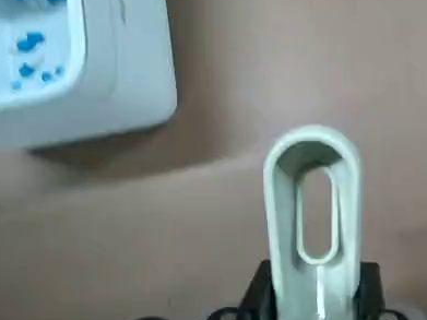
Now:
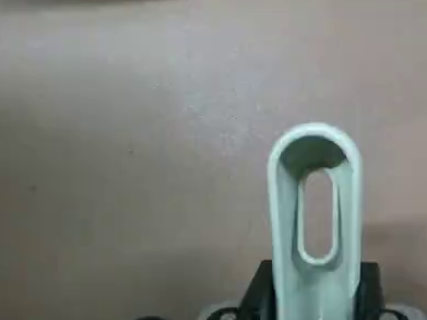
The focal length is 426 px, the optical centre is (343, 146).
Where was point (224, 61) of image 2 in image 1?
[231, 224]
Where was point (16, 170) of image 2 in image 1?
out of view
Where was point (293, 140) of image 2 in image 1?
moved
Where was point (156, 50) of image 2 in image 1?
[177, 219]
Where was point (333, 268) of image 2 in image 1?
moved
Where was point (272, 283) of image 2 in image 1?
on the gripper
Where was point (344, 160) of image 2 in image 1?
moved
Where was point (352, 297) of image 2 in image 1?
moved
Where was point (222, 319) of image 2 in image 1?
on the gripper
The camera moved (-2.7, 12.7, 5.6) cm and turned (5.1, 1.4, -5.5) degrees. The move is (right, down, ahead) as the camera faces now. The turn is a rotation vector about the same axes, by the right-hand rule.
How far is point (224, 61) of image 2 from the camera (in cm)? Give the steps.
In image 1: (231, 224)
Lens distortion: small
Corrected for the turn = (231, 224) rotated by (-5.1, -1.4, 5.5) degrees = (208, 253)
Parallax in y = 253 - 61 = 192 px
Pixels from centre = 253 - 146 = 107 px
Depth = (focal length * move down - pixels from centre * move ahead) / parallax = (426 * 12.7 - 107 * 5.6) / 192 = (5410.2 - 599.2) / 192 = 4811 / 192 = 25.1 cm
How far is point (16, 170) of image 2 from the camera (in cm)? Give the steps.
In image 1: out of view, so can't triangulate
Estimated depth ~ 24.0 cm
